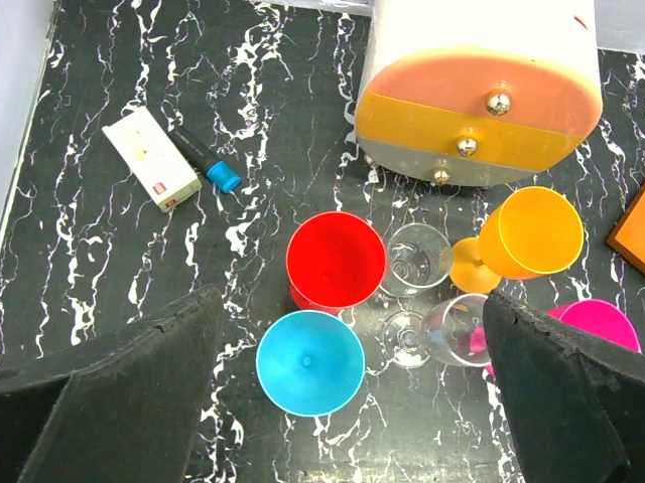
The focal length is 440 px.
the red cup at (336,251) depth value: 42.8 cm.
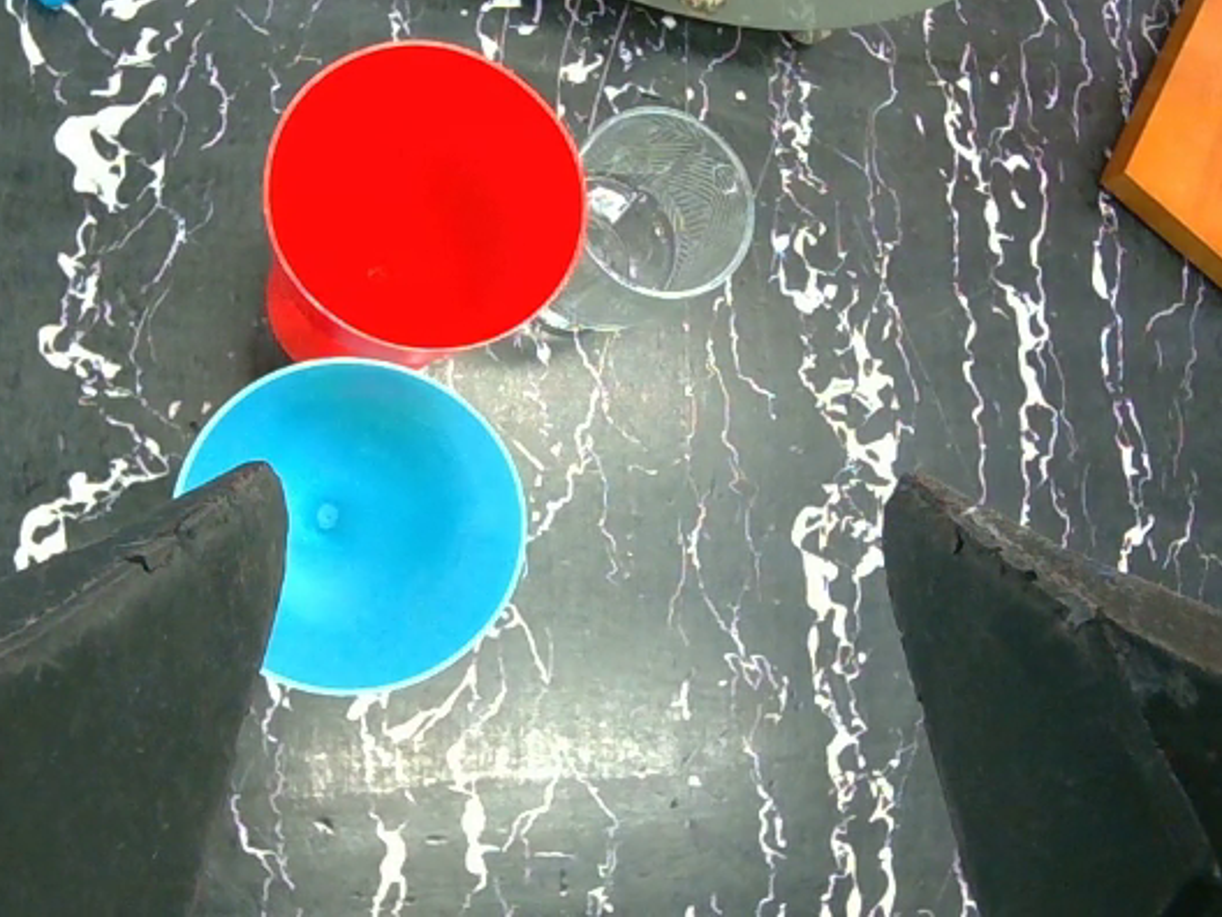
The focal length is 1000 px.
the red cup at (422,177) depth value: 30.9 cm.
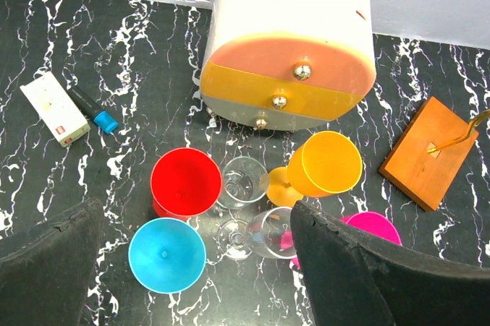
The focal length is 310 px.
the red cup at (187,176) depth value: 43.3 cm.
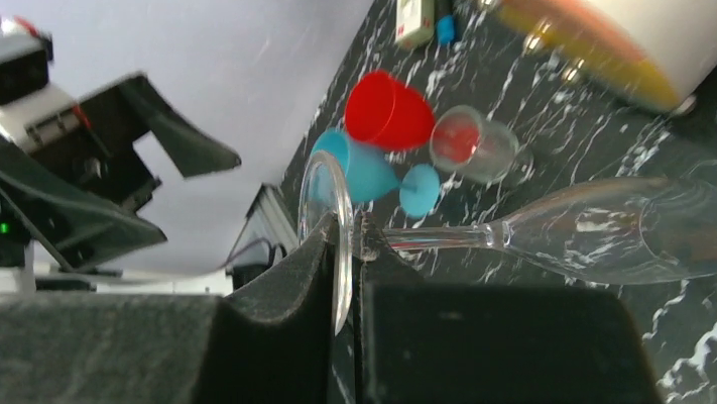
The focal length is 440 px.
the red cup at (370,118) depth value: 53.1 cm.
